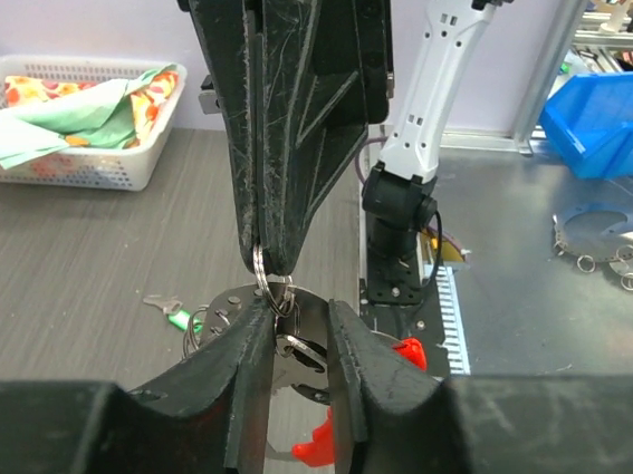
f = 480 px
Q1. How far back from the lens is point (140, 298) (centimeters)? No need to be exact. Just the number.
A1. 62

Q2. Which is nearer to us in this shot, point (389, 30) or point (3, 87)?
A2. point (389, 30)

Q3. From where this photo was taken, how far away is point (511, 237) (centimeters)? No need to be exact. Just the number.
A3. 72

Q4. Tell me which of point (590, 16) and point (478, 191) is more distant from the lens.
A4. point (590, 16)

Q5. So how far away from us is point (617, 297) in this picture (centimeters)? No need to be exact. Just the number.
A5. 65

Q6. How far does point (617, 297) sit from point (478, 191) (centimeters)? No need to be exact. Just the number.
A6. 25

